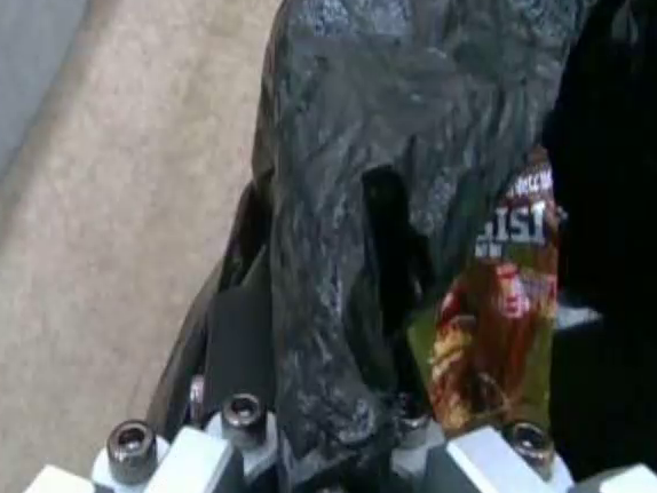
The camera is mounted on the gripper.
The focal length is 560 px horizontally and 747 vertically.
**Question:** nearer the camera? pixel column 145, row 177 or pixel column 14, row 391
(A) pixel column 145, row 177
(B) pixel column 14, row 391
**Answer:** (B)

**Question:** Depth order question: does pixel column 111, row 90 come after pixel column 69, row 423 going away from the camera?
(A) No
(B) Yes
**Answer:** (B)

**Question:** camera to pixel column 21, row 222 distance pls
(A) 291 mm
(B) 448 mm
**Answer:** (B)

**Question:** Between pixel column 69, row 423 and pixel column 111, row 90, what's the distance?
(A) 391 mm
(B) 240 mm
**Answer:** (B)

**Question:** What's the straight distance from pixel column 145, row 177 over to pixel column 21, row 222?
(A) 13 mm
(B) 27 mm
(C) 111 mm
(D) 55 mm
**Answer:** (C)

